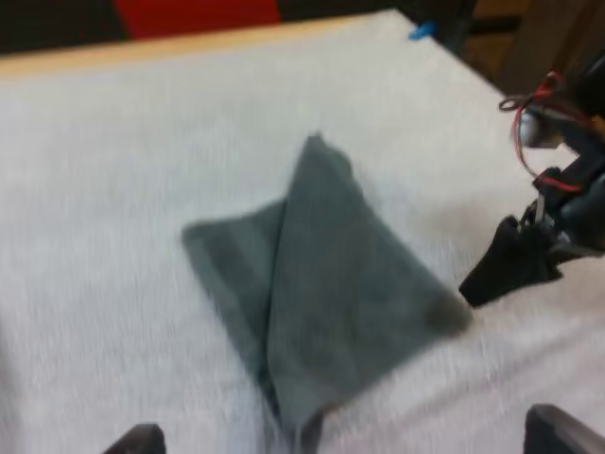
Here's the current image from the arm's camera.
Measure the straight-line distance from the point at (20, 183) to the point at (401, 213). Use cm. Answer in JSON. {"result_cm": 33.7}
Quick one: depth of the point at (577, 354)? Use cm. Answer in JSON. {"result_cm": 46.9}
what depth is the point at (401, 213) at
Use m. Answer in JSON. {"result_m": 0.548}
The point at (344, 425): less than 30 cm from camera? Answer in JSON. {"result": false}
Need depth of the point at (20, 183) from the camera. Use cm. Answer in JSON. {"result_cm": 49.0}
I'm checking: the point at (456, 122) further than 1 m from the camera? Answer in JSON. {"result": false}
